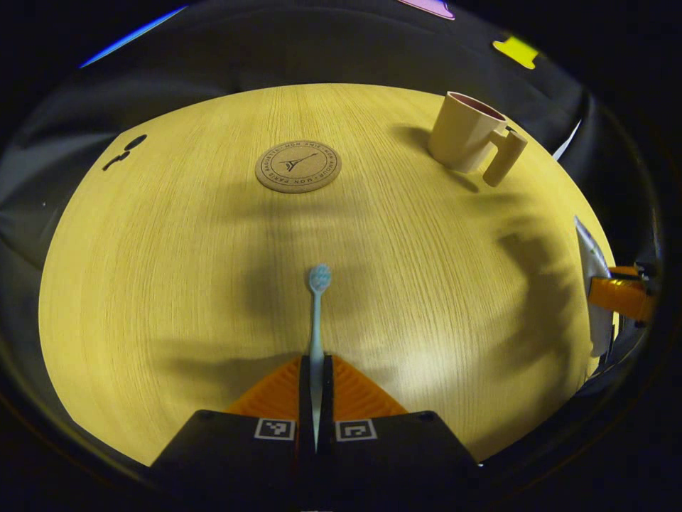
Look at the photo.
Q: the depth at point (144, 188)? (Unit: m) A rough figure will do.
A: 0.20 m.
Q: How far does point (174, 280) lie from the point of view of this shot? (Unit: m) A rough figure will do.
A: 0.15 m.
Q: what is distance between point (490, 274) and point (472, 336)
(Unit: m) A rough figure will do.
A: 0.07 m.
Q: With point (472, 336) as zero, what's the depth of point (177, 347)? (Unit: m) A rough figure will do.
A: -0.02 m.
